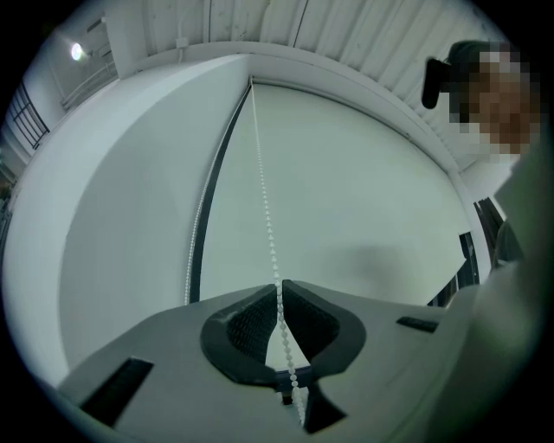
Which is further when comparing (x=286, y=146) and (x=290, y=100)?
(x=290, y=100)

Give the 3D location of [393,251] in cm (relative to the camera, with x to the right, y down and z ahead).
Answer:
(34.5, 9.5, 30.5)

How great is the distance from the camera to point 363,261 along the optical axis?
0.278m

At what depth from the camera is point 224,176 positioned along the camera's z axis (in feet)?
1.001

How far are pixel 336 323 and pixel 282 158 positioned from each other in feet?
1.275

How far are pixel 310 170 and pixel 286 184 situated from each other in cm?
10.2

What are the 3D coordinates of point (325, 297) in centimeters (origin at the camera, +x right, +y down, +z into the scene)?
(3.0, 4.9, 7.3)

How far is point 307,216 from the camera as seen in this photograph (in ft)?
0.983

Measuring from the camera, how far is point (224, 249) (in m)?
0.241

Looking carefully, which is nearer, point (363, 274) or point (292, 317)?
point (292, 317)

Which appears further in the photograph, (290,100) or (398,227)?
(290,100)

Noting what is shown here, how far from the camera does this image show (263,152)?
0.361 metres

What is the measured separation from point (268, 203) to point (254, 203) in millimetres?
31

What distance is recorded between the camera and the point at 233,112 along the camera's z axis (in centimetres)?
45.2

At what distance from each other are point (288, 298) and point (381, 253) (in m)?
0.347

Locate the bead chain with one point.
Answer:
(265, 200)

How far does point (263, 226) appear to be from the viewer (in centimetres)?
27.2

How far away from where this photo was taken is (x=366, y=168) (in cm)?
43.6
